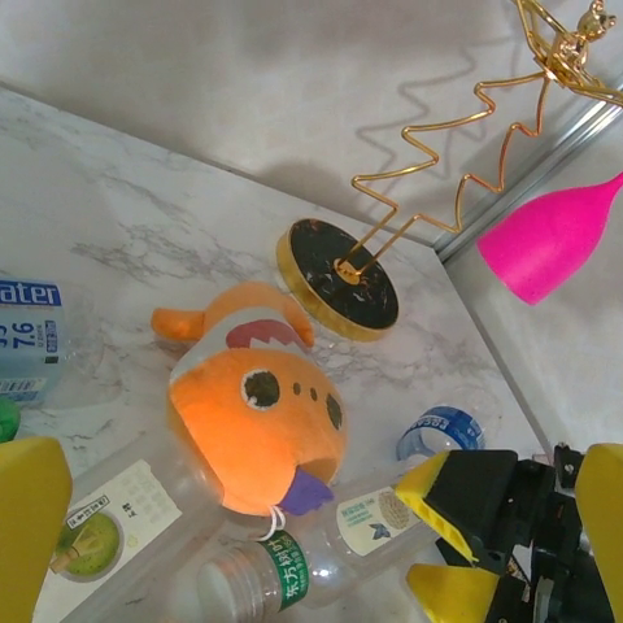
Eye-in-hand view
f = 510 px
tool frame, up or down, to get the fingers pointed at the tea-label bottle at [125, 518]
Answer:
Down.
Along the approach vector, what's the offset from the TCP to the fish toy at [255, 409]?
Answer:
13.8 cm.
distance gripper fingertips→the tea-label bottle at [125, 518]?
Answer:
16.3 cm.
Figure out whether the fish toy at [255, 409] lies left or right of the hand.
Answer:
Left.
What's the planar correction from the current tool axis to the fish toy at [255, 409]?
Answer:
3.6 cm left / 10.5 cm down.
